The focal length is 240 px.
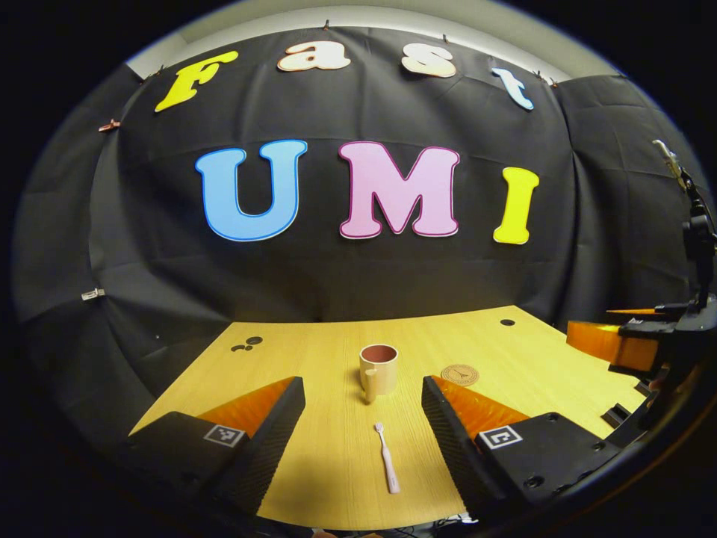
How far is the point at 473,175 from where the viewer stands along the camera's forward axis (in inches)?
24.58

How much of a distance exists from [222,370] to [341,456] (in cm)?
36.3

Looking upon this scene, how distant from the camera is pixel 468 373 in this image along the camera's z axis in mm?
456

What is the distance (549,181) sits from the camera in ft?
2.086

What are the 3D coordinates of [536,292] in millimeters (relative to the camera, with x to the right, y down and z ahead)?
(744, 106, 797)

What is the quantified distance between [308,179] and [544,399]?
0.823 m

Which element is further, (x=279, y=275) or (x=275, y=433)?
(x=279, y=275)

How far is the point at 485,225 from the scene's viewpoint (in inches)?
26.94

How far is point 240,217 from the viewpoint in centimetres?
59.7

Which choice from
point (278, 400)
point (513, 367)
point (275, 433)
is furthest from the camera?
point (513, 367)

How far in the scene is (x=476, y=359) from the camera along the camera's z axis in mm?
503

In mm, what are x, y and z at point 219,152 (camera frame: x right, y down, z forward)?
(-391, -373, 517)

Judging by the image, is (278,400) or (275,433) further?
(278,400)

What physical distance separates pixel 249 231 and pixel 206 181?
8.59 inches

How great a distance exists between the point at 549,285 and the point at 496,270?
1.127 feet

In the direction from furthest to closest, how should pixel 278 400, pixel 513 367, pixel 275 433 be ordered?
pixel 513 367, pixel 278 400, pixel 275 433

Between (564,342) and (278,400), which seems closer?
(278,400)

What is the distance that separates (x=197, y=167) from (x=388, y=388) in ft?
2.637

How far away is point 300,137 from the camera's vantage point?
546mm

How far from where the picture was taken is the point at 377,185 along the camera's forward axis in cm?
62.2

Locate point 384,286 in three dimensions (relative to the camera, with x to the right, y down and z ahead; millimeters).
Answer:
(80, 61, 733)

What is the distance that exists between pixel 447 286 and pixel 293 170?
24.29 inches

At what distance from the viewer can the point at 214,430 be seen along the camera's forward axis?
0.206 feet
